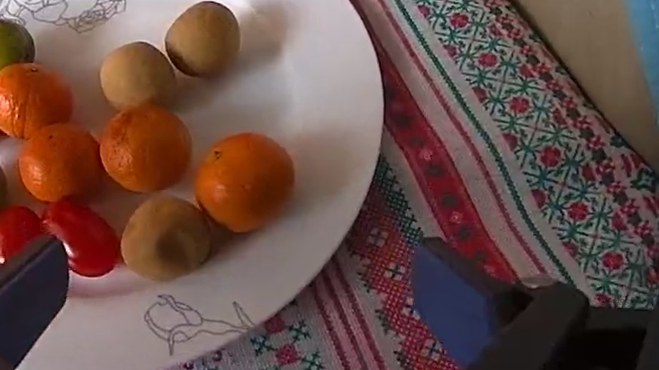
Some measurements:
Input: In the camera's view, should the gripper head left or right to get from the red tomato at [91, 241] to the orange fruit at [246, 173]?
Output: right
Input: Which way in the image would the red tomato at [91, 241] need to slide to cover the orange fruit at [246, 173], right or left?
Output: right
